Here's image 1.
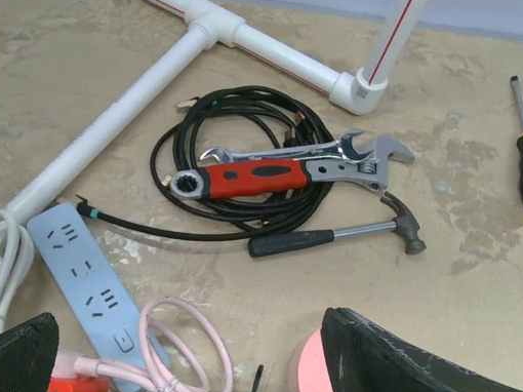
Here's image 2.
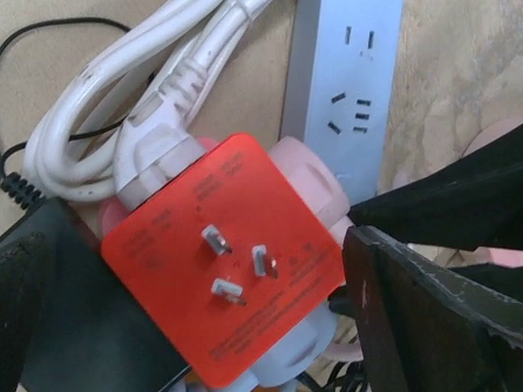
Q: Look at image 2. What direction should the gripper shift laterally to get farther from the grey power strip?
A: left
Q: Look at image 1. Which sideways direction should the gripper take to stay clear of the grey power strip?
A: right
